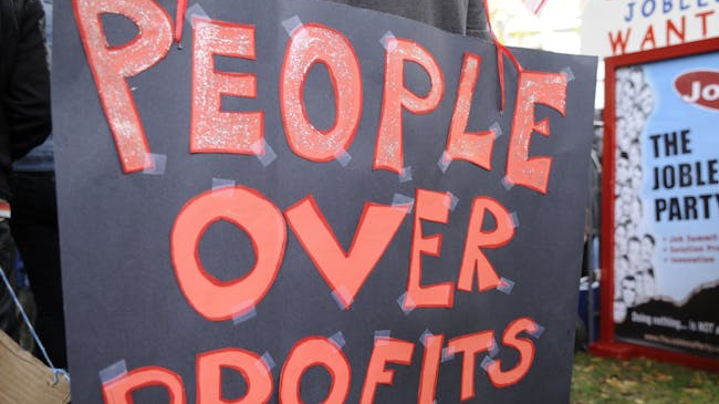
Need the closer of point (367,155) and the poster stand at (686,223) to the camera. Point (367,155).
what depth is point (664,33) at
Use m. Approximately 4.87 metres.
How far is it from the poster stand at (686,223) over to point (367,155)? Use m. Approximately 3.03 metres.
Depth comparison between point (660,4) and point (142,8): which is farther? Point (660,4).
